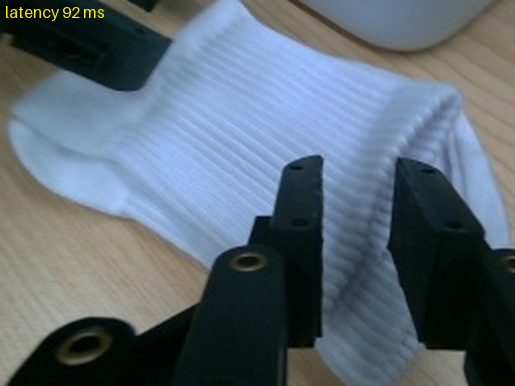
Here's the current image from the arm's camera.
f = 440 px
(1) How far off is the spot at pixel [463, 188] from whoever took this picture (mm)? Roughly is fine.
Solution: about 137 mm
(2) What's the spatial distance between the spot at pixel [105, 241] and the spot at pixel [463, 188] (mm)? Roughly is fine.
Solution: about 121 mm
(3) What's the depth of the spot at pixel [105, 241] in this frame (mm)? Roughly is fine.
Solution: about 156 mm
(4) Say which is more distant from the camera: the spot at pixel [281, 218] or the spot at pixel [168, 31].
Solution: the spot at pixel [168, 31]
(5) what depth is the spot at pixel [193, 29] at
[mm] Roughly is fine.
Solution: about 182 mm
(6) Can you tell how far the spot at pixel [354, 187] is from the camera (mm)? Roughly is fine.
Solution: about 137 mm
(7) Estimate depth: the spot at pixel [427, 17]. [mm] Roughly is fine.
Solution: about 160 mm
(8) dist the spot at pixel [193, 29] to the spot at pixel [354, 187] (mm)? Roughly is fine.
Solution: about 97 mm
